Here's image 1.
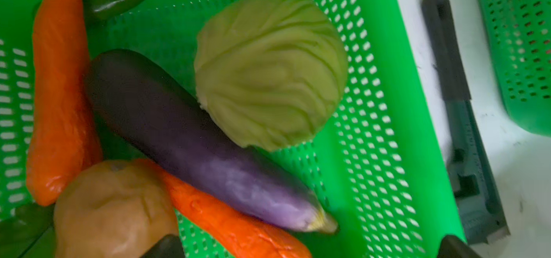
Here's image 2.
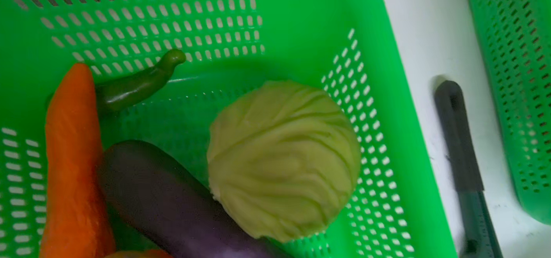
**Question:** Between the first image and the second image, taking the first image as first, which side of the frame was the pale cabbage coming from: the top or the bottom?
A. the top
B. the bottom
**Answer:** A.

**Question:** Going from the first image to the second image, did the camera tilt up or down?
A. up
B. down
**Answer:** A.

